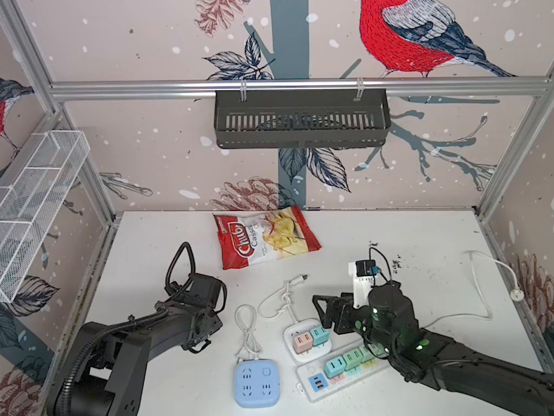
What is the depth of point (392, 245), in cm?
115.3
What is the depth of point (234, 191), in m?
1.223
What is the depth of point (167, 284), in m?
0.867
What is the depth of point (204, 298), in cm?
77.7
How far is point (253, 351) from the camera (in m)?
0.921
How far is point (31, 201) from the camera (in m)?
0.832
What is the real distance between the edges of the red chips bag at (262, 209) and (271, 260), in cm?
16.2
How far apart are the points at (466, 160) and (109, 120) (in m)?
0.993
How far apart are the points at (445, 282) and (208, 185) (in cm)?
73.8
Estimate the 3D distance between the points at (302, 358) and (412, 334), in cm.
31.2
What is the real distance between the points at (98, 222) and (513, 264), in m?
1.260
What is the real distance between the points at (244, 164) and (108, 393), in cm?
80.3
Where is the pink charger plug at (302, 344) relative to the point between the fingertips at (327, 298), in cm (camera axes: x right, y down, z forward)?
-5.2, 10.6, 2.9
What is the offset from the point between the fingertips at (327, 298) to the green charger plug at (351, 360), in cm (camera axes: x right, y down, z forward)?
5.2, 13.4, 0.3
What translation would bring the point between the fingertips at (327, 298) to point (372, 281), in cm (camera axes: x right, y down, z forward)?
7.0, -4.7, -10.8
